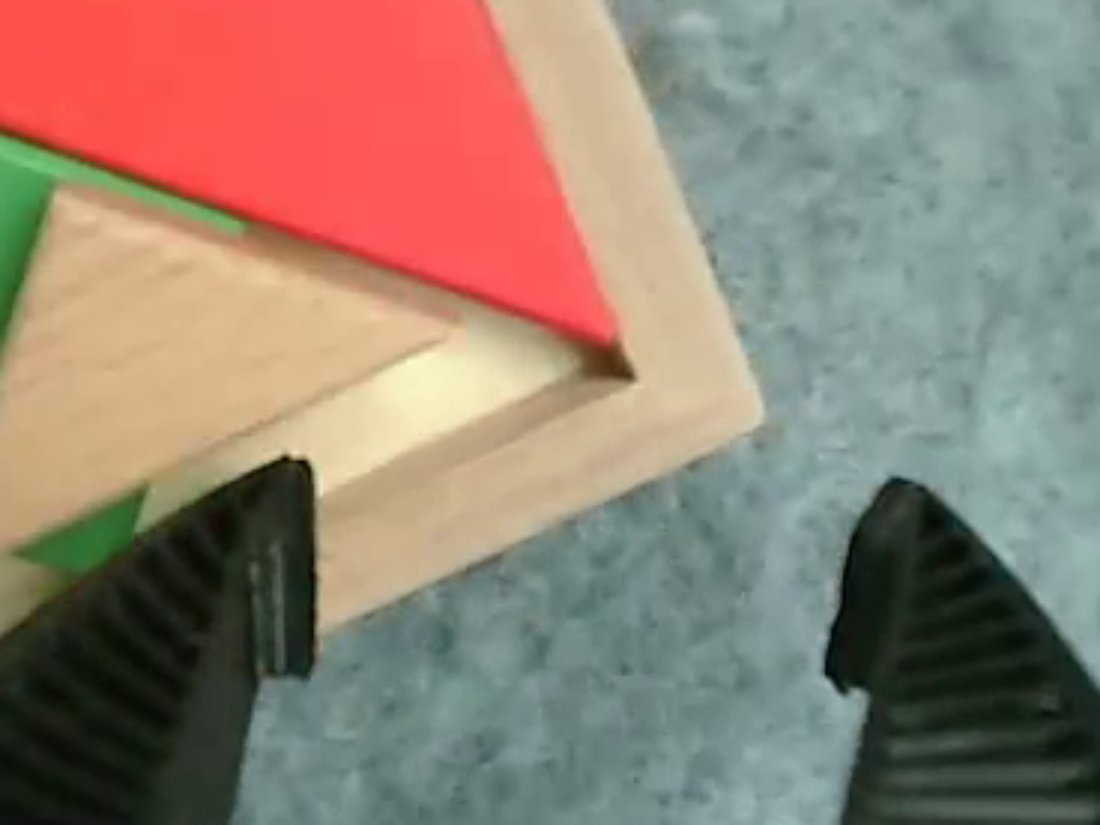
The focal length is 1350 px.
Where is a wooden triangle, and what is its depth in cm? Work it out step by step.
Pixel: (162, 336)
Edge pixels: (80, 191), (204, 447)
Span in pixels = sqrt((204 - 80)^2 + (447 - 191)^2) = 284 px
Physical span ≈ 2.4 cm
Distance from the camera = focal length * physical span / span in pixels = 1350 * 2.4 / 284 = 11.4 cm
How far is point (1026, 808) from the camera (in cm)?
8.3
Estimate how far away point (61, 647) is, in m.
0.10
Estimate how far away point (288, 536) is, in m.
0.11
